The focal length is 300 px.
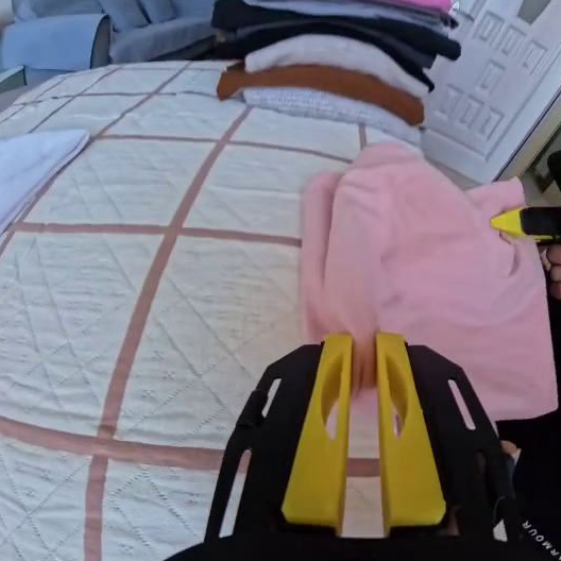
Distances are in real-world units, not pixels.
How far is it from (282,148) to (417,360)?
34.8 centimetres

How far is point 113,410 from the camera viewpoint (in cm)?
15.7

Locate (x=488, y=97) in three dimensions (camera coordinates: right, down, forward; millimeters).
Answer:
(1214, -1268, 1442)

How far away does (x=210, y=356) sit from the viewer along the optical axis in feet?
0.610

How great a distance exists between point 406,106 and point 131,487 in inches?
22.74

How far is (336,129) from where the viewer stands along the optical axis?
44.5cm

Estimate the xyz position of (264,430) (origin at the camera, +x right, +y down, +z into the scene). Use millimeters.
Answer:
(-6, 41, 77)

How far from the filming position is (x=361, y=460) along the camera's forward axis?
15.0 cm

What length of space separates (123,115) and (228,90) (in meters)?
0.169

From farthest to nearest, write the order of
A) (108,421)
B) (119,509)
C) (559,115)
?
(559,115), (108,421), (119,509)

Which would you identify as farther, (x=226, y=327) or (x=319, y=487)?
(x=226, y=327)

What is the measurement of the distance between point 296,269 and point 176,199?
0.142 metres

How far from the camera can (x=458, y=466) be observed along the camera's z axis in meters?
0.054

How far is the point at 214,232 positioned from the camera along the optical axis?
0.852 ft

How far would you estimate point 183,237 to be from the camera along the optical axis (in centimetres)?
25.2

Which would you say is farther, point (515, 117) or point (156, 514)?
point (515, 117)

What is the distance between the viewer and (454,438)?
0.062 metres

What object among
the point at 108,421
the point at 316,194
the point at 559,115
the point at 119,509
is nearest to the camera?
the point at 119,509

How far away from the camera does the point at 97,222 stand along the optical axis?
0.844ft

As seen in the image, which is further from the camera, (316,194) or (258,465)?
(316,194)

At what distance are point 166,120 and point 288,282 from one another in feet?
1.135

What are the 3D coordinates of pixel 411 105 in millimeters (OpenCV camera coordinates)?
(198, -303, 430)

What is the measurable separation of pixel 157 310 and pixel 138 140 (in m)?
0.277
